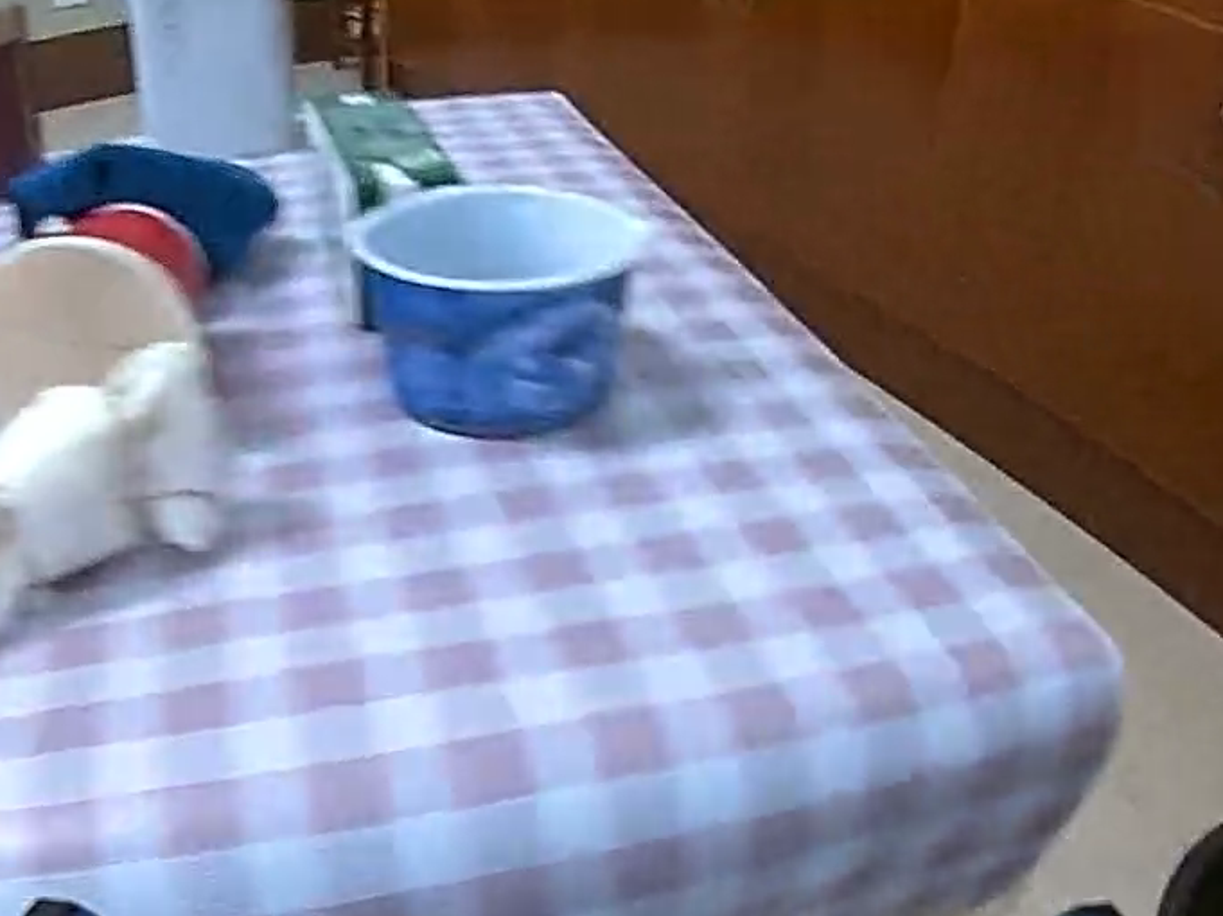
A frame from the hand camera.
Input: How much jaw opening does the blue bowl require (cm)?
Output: ~7.4 cm.
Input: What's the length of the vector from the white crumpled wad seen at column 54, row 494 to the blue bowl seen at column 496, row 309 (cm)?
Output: ~12.1 cm.
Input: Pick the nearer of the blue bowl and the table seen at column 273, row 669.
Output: The table.
